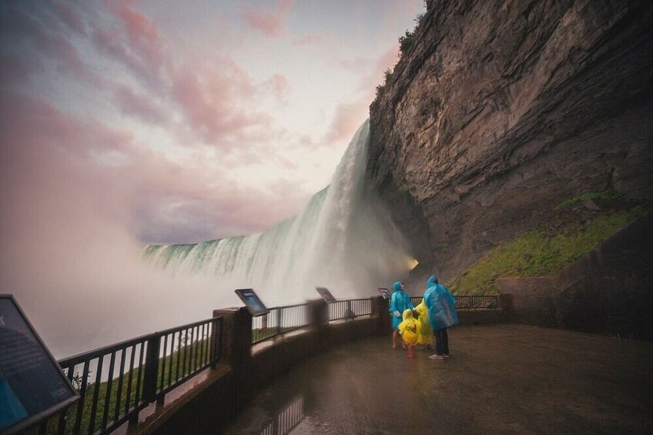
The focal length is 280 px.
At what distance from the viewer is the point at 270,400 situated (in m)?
4.66

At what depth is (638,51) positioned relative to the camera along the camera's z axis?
11.4m

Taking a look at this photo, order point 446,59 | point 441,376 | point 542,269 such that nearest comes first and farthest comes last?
1. point 441,376
2. point 542,269
3. point 446,59

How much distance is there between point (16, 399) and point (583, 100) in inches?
764

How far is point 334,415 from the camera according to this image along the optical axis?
4016 mm

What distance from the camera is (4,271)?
5725 cm

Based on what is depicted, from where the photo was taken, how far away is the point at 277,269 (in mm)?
31969

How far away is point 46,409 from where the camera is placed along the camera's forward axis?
1367 mm

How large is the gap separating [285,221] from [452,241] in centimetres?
2161

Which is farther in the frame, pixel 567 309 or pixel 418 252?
pixel 418 252

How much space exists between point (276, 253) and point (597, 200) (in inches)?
1109

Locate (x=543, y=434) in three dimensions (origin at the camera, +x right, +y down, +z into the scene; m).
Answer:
(2.56, 2.56, 3.29)

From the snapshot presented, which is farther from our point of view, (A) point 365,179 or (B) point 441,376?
(A) point 365,179

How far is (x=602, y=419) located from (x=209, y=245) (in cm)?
4830

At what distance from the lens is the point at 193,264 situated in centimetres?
4500

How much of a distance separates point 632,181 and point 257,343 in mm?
16384

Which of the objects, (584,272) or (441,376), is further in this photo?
(584,272)

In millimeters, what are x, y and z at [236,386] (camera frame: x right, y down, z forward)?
(-1393, 2630, 4336)

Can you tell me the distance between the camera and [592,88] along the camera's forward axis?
42.4 ft

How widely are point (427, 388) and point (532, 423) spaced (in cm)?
162

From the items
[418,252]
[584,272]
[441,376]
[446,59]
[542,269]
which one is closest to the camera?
[441,376]

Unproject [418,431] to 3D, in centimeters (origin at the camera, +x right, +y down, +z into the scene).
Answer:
(113, 263, 343)

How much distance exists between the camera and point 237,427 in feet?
12.3
